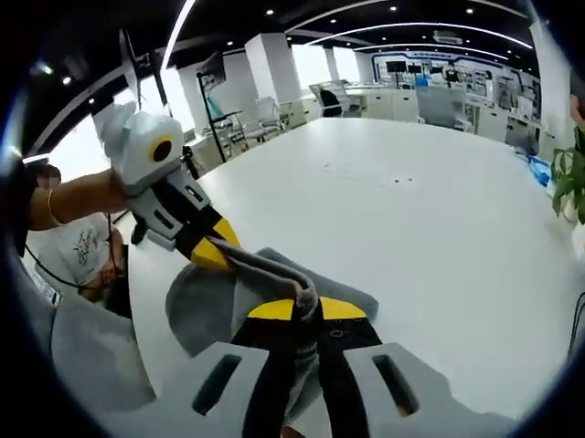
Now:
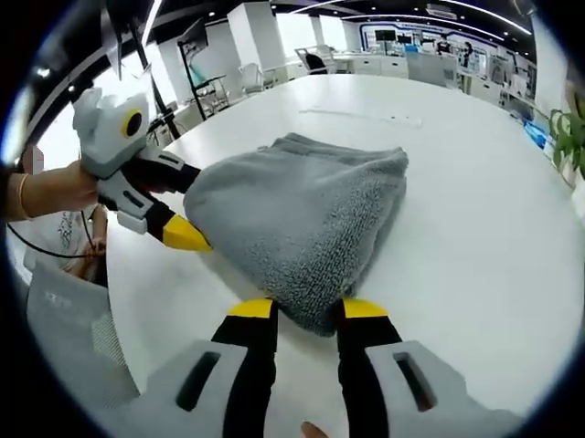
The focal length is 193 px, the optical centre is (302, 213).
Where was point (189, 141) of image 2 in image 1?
[209, 187]
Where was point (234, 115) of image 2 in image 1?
[250, 162]
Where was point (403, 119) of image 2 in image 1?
[408, 180]
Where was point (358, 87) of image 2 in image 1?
[370, 137]
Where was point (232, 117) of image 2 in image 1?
[249, 164]
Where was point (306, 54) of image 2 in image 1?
[320, 90]
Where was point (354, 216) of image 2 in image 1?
hidden
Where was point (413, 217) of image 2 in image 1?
[399, 293]
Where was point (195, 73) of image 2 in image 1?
[212, 106]
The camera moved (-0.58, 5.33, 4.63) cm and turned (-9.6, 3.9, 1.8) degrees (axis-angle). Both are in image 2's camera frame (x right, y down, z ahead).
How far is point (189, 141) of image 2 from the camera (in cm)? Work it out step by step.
Match in image 1: (209, 187)
Lens distortion: too large to triangulate
Depth by eye: about 50.3 cm
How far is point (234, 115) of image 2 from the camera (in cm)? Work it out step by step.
Match in image 1: (250, 162)
Lens distortion: too large to triangulate
Depth by eye: about 57.1 cm
